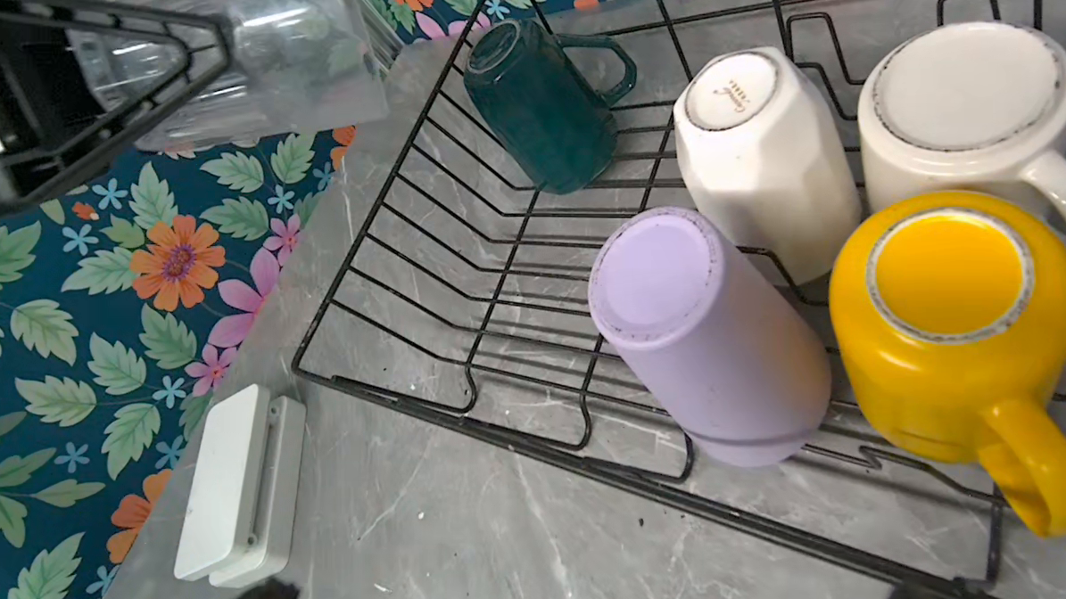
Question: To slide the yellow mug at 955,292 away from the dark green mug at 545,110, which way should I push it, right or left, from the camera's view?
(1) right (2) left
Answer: 1

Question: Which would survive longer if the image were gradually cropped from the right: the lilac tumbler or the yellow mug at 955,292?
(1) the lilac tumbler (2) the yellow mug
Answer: 1

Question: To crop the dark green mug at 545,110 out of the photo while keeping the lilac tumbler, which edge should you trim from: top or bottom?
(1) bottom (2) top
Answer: 2

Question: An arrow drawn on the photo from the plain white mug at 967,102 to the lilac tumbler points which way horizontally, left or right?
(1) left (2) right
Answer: 1

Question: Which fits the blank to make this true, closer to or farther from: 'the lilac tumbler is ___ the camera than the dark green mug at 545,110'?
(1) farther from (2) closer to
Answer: 2

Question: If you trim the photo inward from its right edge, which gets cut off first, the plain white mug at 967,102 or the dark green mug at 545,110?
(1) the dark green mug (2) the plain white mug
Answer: 2

